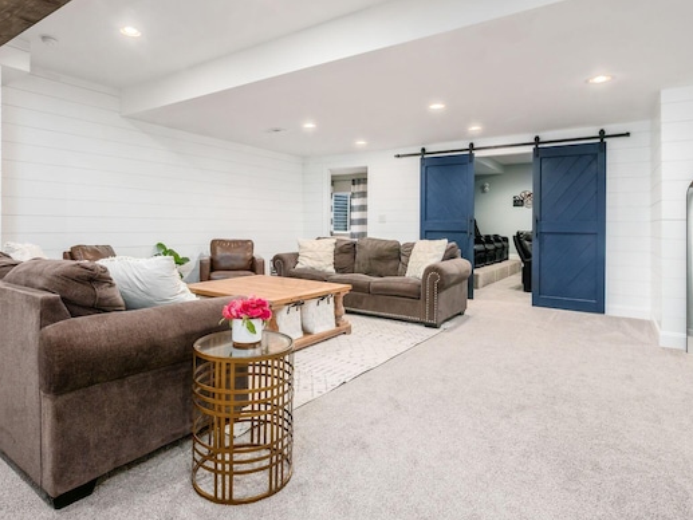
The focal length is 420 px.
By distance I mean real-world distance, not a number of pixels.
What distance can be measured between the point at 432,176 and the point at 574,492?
5.54 meters

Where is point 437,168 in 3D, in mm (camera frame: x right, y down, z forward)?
(1437, -1429, 6610)

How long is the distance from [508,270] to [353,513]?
858cm

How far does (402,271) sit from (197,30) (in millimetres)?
3250

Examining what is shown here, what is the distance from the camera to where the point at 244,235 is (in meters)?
6.87

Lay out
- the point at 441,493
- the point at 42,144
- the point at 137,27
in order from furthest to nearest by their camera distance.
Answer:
the point at 42,144
the point at 137,27
the point at 441,493

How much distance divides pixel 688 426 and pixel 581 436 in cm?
64

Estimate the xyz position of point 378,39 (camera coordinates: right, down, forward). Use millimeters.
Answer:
(237, -1573, 3081)

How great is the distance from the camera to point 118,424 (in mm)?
1692

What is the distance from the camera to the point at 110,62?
4247 mm

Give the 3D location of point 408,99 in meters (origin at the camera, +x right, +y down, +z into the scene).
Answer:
(0.65, -1.66, 4.43)

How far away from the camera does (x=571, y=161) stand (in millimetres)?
5426

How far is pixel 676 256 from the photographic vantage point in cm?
380

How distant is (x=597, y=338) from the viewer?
13.1ft

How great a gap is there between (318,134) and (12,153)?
11.4ft

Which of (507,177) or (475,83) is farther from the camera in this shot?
(507,177)

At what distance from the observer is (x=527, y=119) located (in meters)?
5.11

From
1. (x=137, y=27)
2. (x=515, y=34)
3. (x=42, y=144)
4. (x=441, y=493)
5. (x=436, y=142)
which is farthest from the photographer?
(x=436, y=142)

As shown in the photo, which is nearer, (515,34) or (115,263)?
(115,263)

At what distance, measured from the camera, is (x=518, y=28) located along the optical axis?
9.07ft

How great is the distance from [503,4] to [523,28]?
273 millimetres

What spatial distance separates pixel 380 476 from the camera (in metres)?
1.74

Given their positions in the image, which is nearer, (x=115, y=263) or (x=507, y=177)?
(x=115, y=263)
